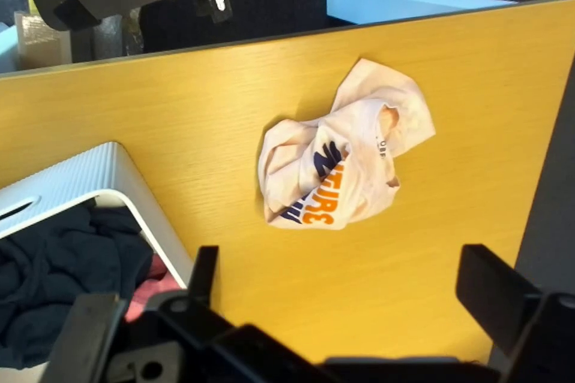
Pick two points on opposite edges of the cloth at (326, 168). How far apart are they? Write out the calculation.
True size ≈ 27.1 cm
Edge pixels: (264, 217), (422, 96)
Apparent size = sqrt((422 - 264)^2 + (217 - 96)^2) = 199 px
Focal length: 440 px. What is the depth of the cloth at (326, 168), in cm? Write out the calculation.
Depth = focal length * true size / apparent size = 440 * 27.1 / 199 = 59.9 cm
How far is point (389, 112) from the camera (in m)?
0.59
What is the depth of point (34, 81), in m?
0.49
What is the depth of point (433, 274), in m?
0.78
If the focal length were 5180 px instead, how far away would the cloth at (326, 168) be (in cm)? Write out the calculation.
Depth = focal length * true size / apparent size = 5180 * 27.1 / 199 = 705.4 cm
